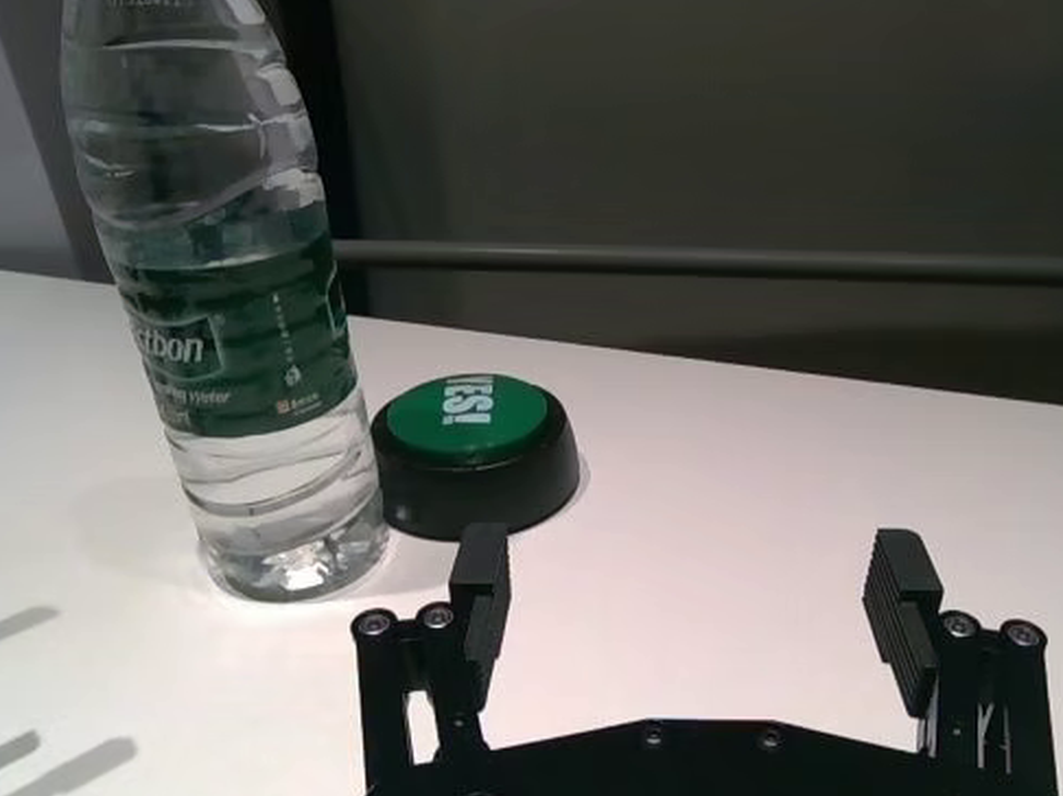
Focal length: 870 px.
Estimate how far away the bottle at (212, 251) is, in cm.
24.0
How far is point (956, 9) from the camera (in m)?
0.773
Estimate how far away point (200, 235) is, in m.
0.233
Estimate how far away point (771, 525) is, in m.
0.343
